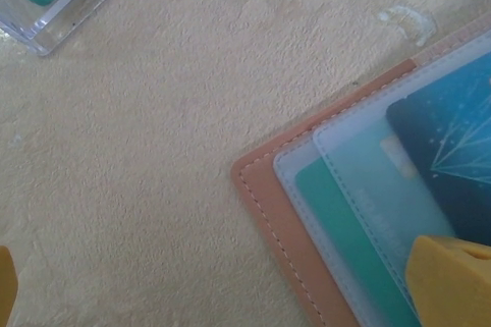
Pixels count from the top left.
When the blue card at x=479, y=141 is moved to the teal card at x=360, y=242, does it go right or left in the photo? left
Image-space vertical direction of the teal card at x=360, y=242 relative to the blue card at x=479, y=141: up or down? down
